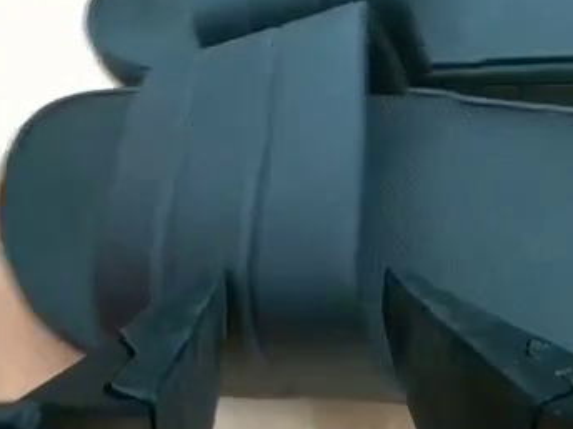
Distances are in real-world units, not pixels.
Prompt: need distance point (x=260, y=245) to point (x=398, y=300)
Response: 0.031 meters

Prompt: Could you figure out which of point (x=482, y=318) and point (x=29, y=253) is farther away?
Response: point (x=29, y=253)

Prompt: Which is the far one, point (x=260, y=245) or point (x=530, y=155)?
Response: point (x=530, y=155)

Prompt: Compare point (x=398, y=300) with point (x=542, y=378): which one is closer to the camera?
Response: point (x=542, y=378)

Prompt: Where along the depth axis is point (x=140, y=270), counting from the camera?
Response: 0.122 meters

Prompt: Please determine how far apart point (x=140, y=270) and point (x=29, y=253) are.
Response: 0.065 meters

